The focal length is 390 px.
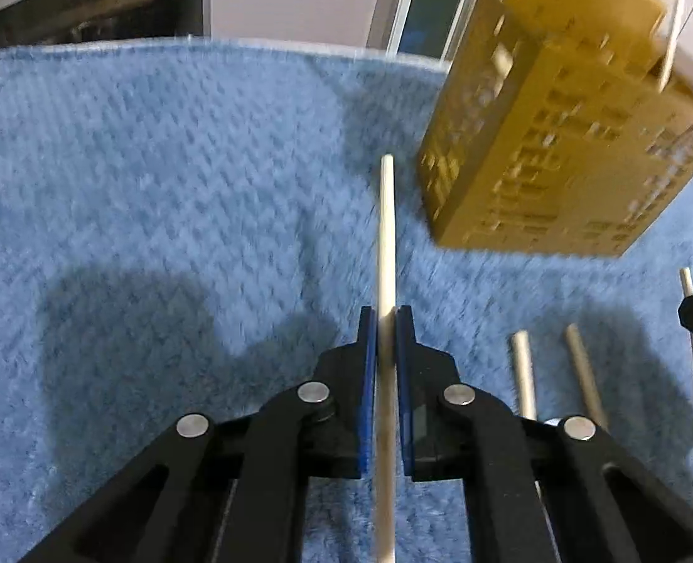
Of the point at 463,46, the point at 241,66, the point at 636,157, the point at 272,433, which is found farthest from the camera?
the point at 241,66

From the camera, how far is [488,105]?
5.72 inches

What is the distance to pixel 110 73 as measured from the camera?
0.805ft

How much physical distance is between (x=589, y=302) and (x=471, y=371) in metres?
0.098

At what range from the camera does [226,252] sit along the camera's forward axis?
0.616 feet

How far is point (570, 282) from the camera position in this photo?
0.209m

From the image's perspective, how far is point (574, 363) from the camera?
18.2 cm

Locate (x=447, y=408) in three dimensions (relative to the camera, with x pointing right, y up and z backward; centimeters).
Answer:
(1.9, -2.6, -7.3)

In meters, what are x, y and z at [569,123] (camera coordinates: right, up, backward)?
(0.093, 0.064, -0.132)

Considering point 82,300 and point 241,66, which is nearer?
point 82,300

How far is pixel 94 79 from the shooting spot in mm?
240

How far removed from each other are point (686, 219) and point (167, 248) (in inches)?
17.05

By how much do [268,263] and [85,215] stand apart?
0.375 ft

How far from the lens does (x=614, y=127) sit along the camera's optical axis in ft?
0.432

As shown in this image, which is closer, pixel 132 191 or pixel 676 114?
pixel 676 114

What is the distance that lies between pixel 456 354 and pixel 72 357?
18.3 cm

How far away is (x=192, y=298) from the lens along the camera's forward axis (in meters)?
0.173

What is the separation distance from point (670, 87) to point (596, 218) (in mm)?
108

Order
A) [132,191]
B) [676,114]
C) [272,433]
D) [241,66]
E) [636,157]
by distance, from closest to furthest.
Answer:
[272,433] → [676,114] → [636,157] → [132,191] → [241,66]

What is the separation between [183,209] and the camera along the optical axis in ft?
0.642

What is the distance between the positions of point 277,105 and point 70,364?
21.1 cm

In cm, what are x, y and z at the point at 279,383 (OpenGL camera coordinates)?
(-2.9, -4.4, -16.1)
